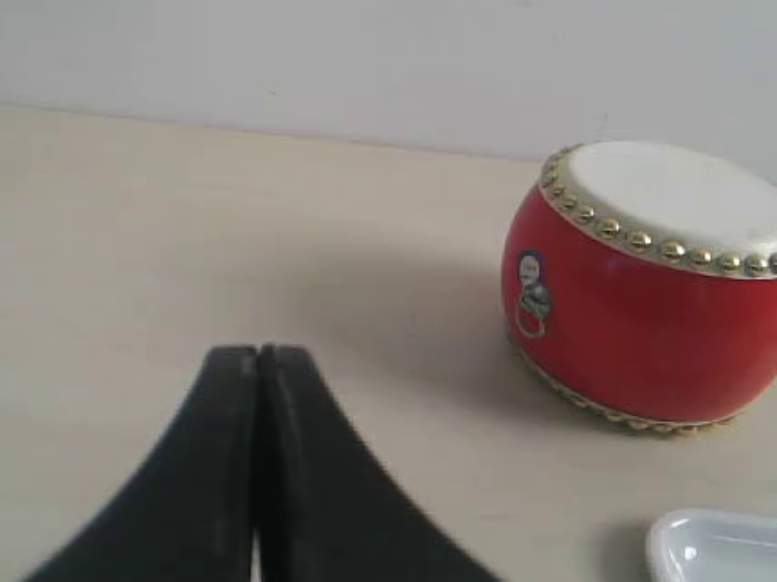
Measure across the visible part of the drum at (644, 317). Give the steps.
True span ~ 14.6 cm
Edge pixels: (610, 420), (699, 154)
Apparent span = sqrt((699 - 610)**2 + (420 - 154)**2) = 280 px
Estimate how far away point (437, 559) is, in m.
0.07
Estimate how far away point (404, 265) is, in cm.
55.2
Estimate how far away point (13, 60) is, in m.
0.71
